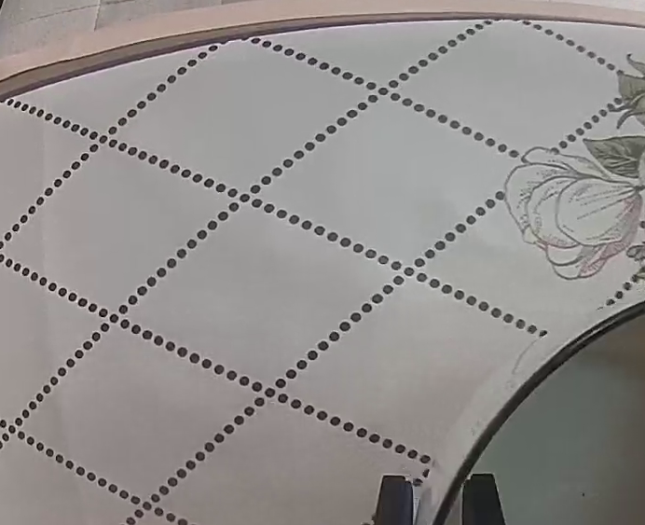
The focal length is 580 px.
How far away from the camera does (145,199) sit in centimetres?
20.2

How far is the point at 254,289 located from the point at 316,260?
0.077 ft

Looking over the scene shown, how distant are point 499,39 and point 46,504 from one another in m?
0.251

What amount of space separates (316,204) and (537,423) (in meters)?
0.105

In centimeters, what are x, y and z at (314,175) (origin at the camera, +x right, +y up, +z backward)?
(-0.3, 3.1, -20.2)

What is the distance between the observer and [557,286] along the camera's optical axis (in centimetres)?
19.4

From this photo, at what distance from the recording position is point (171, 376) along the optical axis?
0.636ft

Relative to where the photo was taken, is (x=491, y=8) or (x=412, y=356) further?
(x=491, y=8)

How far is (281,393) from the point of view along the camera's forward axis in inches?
7.55

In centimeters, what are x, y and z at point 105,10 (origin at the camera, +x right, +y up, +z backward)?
(-24.3, 27.4, -54.8)

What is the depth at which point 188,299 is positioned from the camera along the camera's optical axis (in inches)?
7.76

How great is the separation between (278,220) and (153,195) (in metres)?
0.048

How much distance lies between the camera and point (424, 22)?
0.209 metres

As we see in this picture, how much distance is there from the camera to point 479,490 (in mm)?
104

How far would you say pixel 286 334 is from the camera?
0.638 ft

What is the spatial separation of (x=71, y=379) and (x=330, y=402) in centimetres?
9.7

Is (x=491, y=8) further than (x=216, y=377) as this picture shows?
Yes

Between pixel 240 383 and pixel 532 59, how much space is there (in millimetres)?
165

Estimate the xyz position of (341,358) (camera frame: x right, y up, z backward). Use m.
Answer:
(0.006, -0.033, -0.193)

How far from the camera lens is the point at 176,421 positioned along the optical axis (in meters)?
0.192

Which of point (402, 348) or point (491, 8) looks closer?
point (402, 348)
